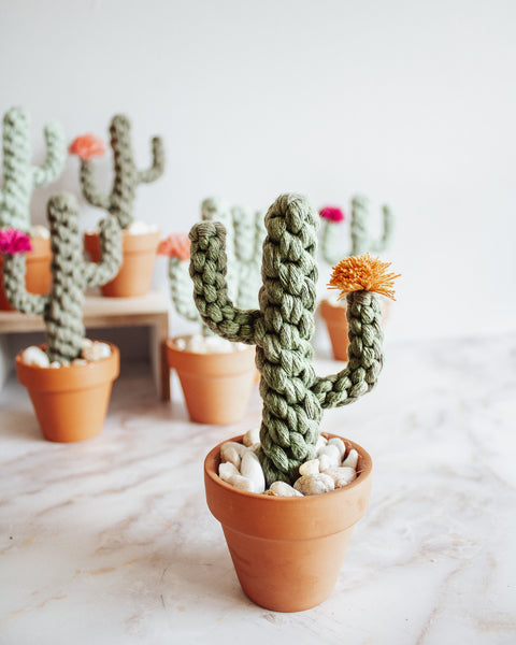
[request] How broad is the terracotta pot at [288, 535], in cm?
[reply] Around 7.6 cm.
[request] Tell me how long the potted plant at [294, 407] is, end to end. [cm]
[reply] Around 17.9 cm.
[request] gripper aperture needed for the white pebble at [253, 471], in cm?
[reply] Around 0.9 cm.
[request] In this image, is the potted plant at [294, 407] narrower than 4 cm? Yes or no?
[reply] No.
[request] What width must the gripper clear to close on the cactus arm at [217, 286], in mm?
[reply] Around 15 mm.
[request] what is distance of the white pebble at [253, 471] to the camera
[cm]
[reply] Around 45.9 cm.
